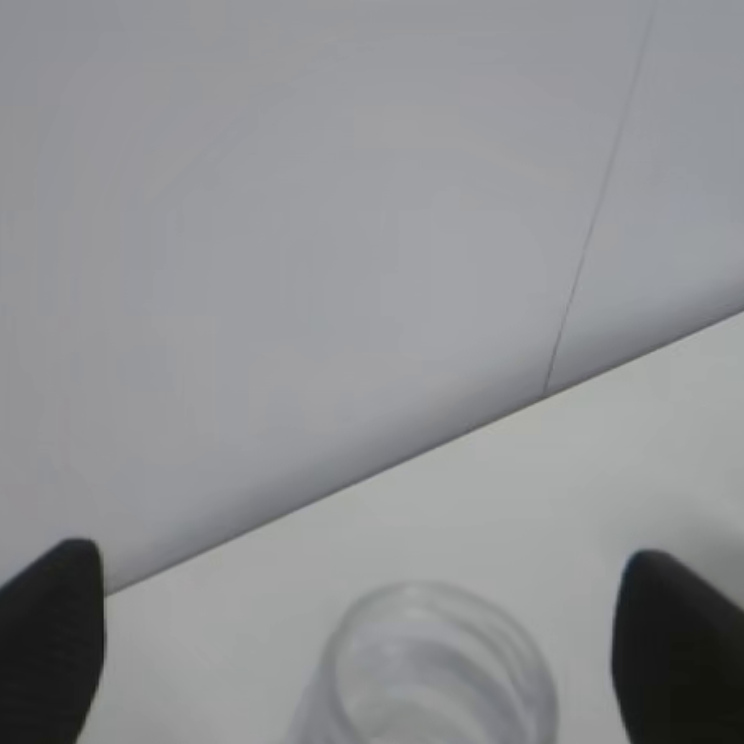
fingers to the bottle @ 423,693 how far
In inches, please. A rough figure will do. Approx. 8 in
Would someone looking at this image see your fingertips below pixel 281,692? No
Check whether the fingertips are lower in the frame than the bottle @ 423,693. No
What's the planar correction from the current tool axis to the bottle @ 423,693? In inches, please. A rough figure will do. Right 1 in / down 6 in
